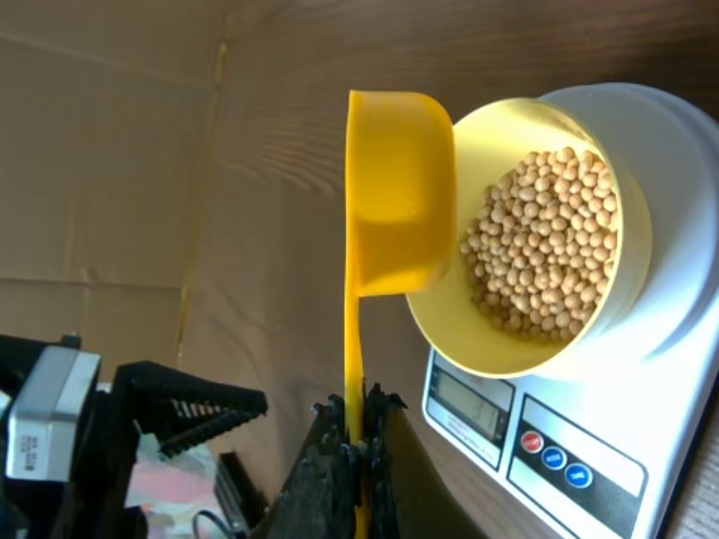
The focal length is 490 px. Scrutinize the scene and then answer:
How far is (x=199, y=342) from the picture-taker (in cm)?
85.4

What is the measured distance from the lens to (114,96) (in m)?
0.805

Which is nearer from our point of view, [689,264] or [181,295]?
[689,264]

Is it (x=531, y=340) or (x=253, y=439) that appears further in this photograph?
(x=253, y=439)

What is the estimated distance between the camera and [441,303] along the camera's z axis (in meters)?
0.255

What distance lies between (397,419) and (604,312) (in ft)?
0.399

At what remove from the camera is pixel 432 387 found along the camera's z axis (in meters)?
0.330

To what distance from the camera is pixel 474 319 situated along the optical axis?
25.2 cm

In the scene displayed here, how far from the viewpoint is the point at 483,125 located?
22.2 cm

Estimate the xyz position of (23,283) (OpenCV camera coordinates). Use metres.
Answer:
(-0.576, 0.024, 0.810)

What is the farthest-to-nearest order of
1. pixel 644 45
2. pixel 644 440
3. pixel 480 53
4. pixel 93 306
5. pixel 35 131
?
pixel 93 306
pixel 35 131
pixel 480 53
pixel 644 45
pixel 644 440

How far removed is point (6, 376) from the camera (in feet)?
0.717

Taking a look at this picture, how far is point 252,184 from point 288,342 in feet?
0.843

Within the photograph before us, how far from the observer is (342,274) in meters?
0.473

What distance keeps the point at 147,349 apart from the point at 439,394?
30.72 inches

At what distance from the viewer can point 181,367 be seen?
0.954 m

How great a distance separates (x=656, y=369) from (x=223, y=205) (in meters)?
0.708

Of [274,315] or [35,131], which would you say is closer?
[274,315]

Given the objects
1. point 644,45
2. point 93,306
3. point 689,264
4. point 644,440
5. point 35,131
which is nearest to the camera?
point 689,264

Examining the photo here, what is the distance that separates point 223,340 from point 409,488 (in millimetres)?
728

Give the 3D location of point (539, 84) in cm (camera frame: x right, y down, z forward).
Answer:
(10.9, -11.2, 29.5)

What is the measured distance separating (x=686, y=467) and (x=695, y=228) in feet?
0.356

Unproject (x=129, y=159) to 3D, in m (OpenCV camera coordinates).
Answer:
(-0.405, -0.194, 0.840)
